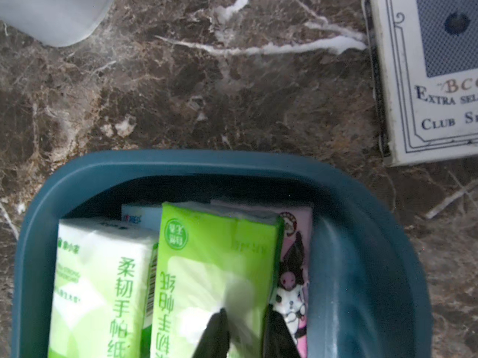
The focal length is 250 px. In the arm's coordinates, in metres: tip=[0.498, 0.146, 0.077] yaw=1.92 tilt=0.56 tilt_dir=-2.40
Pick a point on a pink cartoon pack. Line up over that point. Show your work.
Pink cartoon pack: at (295, 259)
Spot straight below the gripper: (244, 321)
Error right in the image ≈ 0.018 m
Error up in the image ≈ 0.018 m
Image right, in the arm's axes = (cos(yaw), sin(yaw)) = (cos(1.92), sin(1.92)) = (-0.342, 0.940)
Image up, in the arm's axes = (-sin(yaw), cos(yaw)) = (-0.940, -0.342)
Move = error right × image right + error up × image up = 0.018 × (-0.342, 0.940) + 0.018 × (-0.940, -0.342) = (-0.023, 0.011) m
Target = tip + move = (0.498, 0.146) + (-0.023, 0.011) = (0.475, 0.157) m
Length of the move = √((-0.023)² + 0.011²) = 0.025 m
Lined up before the move (within 0.02 m)? 0.025 ≥ 0.02, so no
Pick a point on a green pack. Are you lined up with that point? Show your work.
Green pack: at (213, 259)
Spot straight below the gripper: (244, 321)
Error right in the image ≈ -0.011 m
Error up in the image ≈ 0.022 m
Image right, in the arm's axes = (cos(yaw), sin(yaw)) = (cos(1.92), sin(1.92)) = (-0.342, 0.940)
Image up, in the arm's axes = (-sin(yaw), cos(yaw)) = (-0.940, -0.342)
Move = error right × image right + error up × image up = -0.011 × (-0.342, 0.940) + 0.022 × (-0.940, -0.342) = (-0.017, -0.018) m
Target = tip + move = (0.498, 0.146) + (-0.017, -0.018) = (0.481, 0.128) m
Length of the move = √((-0.017)² + (-0.018)²) = 0.025 m
Lined up (within 0.02 m)? 0.025 ≥ 0.02, so no
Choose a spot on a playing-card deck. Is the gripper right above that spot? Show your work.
Playing-card deck: at (461, 62)
Spot straight below the gripper: (244, 321)
Error right in the image ≈ 0.092 m
Error up in the image ≈ 0.102 m
Image right, in the arm's axes = (cos(yaw), sin(yaw)) = (cos(1.92), sin(1.92)) = (-0.342, 0.940)
Image up, in the arm's axes = (-sin(yaw), cos(yaw)) = (-0.940, -0.342)
Move = error right × image right + error up × image up = 0.092 × (-0.342, 0.940) + 0.102 × (-0.940, -0.342) = (-0.127, 0.052) m
Target = tip + move = (0.498, 0.146) + (-0.127, 0.052) = (0.371, 0.198) m
Length of the move = √((-0.127)² + 0.052²) = 0.137 m
Lined up (within 0.02 m)? 0.137 ≥ 0.02, so no
